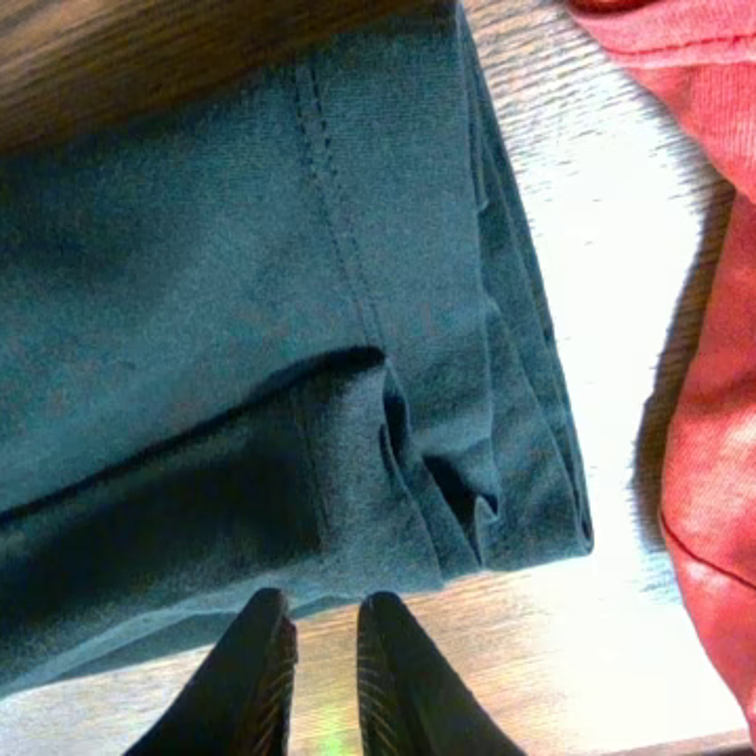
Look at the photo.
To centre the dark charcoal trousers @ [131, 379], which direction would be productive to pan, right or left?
left

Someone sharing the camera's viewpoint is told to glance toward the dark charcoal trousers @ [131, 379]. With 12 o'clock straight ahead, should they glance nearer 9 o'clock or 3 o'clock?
9 o'clock

